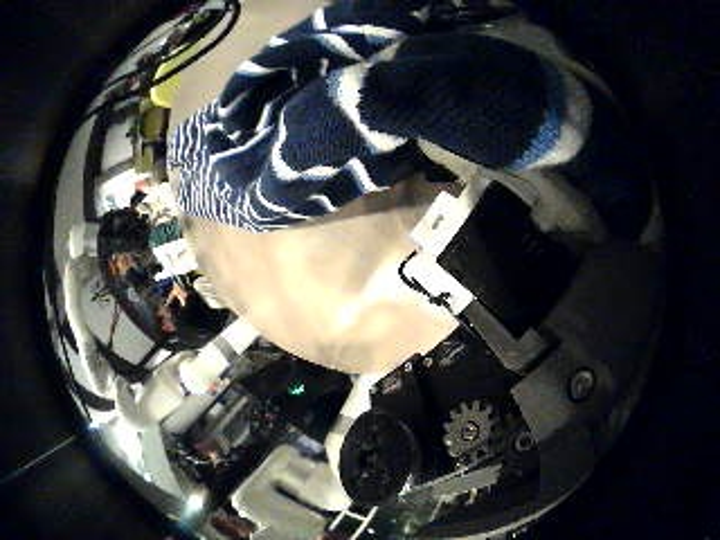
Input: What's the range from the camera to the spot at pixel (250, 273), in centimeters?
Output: 27.7 centimeters
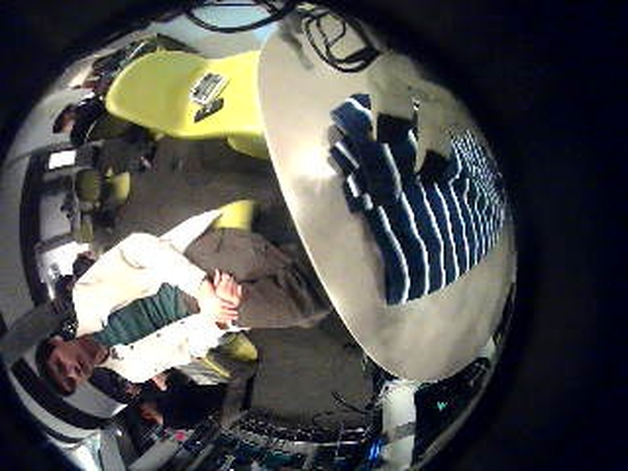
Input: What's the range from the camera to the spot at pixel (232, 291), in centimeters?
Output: 41.2 centimeters
